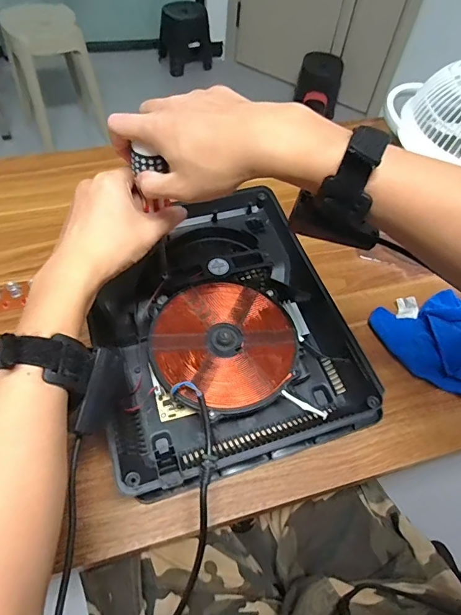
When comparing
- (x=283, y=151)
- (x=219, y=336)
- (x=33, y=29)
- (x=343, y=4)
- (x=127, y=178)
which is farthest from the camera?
(x=343, y=4)

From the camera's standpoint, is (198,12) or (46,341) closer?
(46,341)

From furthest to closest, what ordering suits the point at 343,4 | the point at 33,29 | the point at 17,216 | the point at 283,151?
the point at 343,4
the point at 33,29
the point at 17,216
the point at 283,151

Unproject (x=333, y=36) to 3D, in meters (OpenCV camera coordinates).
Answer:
(0.517, -1.359, 2.145)

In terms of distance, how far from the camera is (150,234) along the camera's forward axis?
371 mm

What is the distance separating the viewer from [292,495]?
0.43 meters

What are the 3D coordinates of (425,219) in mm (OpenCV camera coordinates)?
(124, -56, 272)

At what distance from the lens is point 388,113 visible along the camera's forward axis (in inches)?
28.88

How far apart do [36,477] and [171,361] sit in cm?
19.5

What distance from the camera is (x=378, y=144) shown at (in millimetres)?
280

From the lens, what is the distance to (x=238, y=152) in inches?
11.66

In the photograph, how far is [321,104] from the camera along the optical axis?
2055 millimetres

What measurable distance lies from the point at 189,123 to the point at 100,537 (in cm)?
36.7

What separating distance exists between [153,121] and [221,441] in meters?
0.30

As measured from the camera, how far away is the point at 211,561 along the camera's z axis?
0.47 m

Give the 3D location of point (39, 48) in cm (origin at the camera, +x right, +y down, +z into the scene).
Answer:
(-68.6, -93.2, 154.1)

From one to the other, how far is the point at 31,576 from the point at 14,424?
0.09 m

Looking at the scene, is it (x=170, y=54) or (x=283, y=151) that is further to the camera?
(x=170, y=54)

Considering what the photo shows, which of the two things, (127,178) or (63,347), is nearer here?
(63,347)

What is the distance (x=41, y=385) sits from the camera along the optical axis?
28.0 centimetres

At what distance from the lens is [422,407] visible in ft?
1.60

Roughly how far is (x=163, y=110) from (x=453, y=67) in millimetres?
594

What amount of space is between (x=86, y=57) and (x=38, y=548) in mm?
1852
